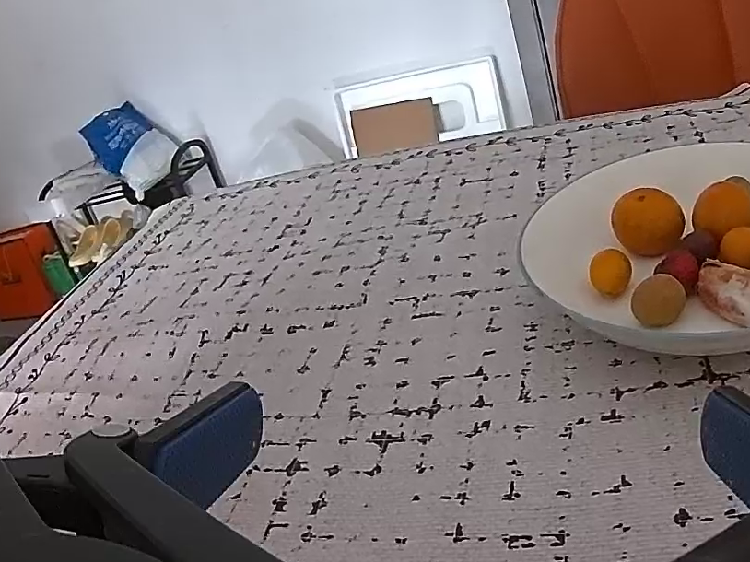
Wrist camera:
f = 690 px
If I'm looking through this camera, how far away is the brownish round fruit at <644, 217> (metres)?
0.383
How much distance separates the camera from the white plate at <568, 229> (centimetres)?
40.3
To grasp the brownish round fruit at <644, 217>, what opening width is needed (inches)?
1.7
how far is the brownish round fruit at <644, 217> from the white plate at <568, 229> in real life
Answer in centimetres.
4.7
